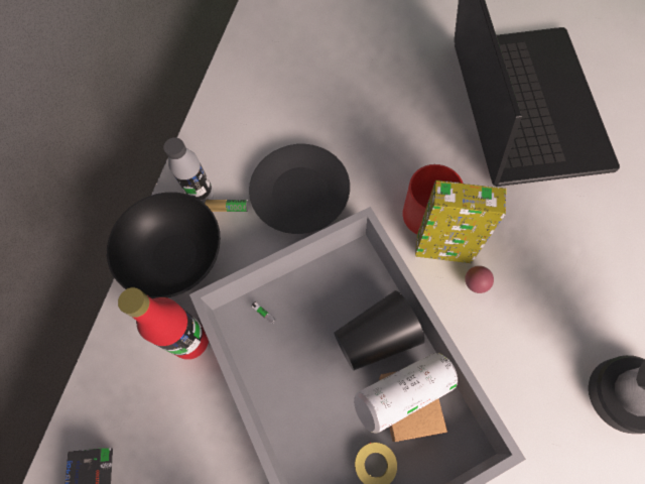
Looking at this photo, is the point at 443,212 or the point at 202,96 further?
the point at 202,96

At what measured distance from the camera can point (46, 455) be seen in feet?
2.380

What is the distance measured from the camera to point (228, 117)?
36.74 inches

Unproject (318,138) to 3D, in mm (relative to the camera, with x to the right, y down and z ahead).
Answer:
(-6, -187, 907)

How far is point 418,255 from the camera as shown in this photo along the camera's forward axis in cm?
80.7

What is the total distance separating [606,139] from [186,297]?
0.760m

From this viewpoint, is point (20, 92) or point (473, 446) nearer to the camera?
point (473, 446)

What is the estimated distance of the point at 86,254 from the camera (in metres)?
1.059

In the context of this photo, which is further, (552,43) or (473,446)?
(552,43)

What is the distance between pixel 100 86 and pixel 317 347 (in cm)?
66.3

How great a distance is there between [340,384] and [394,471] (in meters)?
0.138

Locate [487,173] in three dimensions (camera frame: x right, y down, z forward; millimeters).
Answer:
(285, -118, 866)

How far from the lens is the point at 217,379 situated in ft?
2.478

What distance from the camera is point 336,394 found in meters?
0.737

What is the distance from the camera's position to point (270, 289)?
801mm

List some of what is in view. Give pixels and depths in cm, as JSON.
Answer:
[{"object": "bowl", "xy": [163, 244], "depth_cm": 83.8}, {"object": "bottle", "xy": [164, 324], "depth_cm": 62.3}, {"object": "plate", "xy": [299, 189], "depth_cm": 86.6}, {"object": "battery", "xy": [227, 205], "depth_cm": 84.2}]

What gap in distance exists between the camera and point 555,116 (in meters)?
0.889

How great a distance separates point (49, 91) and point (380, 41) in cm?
60.8
